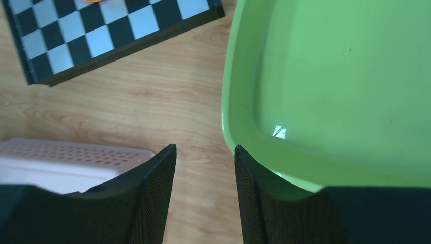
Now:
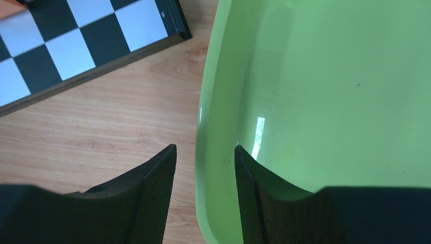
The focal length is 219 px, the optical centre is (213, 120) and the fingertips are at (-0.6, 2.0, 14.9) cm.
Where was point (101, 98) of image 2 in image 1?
[156, 59]
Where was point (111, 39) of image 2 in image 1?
[171, 11]
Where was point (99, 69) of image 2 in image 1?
[159, 34]
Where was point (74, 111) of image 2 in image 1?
[136, 69]
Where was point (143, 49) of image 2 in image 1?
[191, 18]
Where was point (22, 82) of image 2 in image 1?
[109, 41]
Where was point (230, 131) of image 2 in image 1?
[249, 82]
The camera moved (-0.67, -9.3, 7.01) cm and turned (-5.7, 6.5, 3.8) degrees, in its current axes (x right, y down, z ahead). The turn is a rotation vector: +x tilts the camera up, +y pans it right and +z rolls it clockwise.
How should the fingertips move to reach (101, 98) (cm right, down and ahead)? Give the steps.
Match in image 1: (156, 59)
Lens distortion: small
Without the rotation = (156, 59) rotated by (5.7, -6.5, -3.8) degrees = (121, 37)
Parallax in y = 37 - 98 = -61 px
Pixels from centre = 37 - 120 = -83 px
Depth = (focal length * move down - pixels from centre * move ahead) / parallax = (219 * (-9.3) - (-83) * 7.01) / (-61) = (-2036.7 - (-581.83)) / (-61) = -1454.87 / (-61) = 23.9 cm
Right of the camera = (x - centre x) * depth / focal length = (101 - 213) * 23.9 / 219 = -12.2 cm
Down from the camera = (y - centre y) * depth / focal length = (98 - 120) * 23.9 / 219 = -2.4 cm
Offset = (right, down, depth) - fingertips = (-12.2, -2.4, 23.9) - (-0.6, 2.0, 14.9) = (-11.6, -4.4, 9.0) cm
Would the fingertips close on that exact spot? no
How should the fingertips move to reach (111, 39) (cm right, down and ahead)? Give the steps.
Match in image 1: (171, 11)
Lens distortion: small
Without the rotation = (171, 11) rotated by (5.7, -6.5, -3.8) degrees = (133, -18)
Parallax in y = -18 - 39 = -57 px
Pixels from centre = -18 - 120 = -138 px
Depth = (focal length * move down - pixels from centre * move ahead) / parallax = (219 * (-9.3) - (-138) * 7.01) / (-57) = (-2036.7 - (-967.38)) / (-57) = -1069.32 / (-57) = 18.8 cm
Right of the camera = (x - centre x) * depth / focal length = (111 - 213) * 18.8 / 219 = -8.8 cm
Down from the camera = (y - centre y) * depth / focal length = (39 - 120) * 18.8 / 219 = -7.0 cm
Offset = (right, down, depth) - fingertips = (-8.8, -7.0, 18.8) - (-0.6, 2.0, 14.9) = (-8.2, -9.0, 3.9) cm
Would the fingertips close on that exact spot? no
